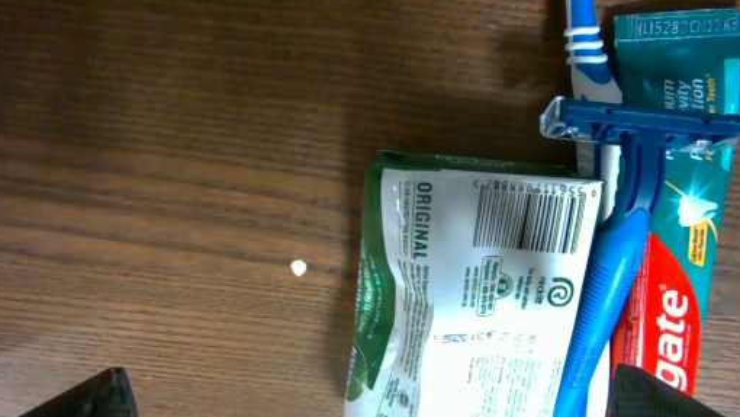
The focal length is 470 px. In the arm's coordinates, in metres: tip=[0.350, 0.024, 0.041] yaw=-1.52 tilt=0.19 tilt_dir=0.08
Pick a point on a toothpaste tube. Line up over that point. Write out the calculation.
Toothpaste tube: pixel (685, 50)
Where the gripper would land: (360, 319)
Offset right in the image ≈ 0.082 m
Offset up in the image ≈ 0.072 m
Image right, in the arm's axes = (cos(yaw), sin(yaw)) = (cos(-1.52), sin(-1.52)) = (0.051, -0.999)
Image up, in the arm's axes = (-sin(yaw), cos(yaw)) = (0.999, 0.051)
Move = offset right * image right + offset up * image up = 0.082 * (0.051, -0.999) + 0.072 * (0.999, 0.051) = (0.076, -0.078) m
Target = tip + move = (0.350, 0.024) + (0.076, -0.078) = (0.426, -0.054) m
Distance to move = sqrt(0.076^2 + (-0.078)^2) = 0.109 m
Lined up before moving (within 0.02 m)? 0.109 >= 0.02, so no
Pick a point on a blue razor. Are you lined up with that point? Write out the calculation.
Blue razor: pixel (649, 131)
Where the gripper would land: (360, 319)
Offset right in the image ≈ 0.066 m
Offset up in the image ≈ 0.052 m
Image right, in the arm's axes = (cos(yaw), sin(yaw)) = (cos(-1.52), sin(-1.52)) = (0.051, -0.999)
Image up, in the arm's axes = (-sin(yaw), cos(yaw)) = (0.999, 0.051)
Move = offset right * image right + offset up * image up = 0.066 * (0.051, -0.999) + 0.052 * (0.999, 0.051) = (0.055, -0.063) m
Target = tip + move = (0.350, 0.024) + (0.055, -0.063) = (0.405, -0.039) m
Distance to move = sqrt(0.055^2 + (-0.063)^2) = 0.084 m
Lined up (within 0.02 m)? 0.084 >= 0.02, so no
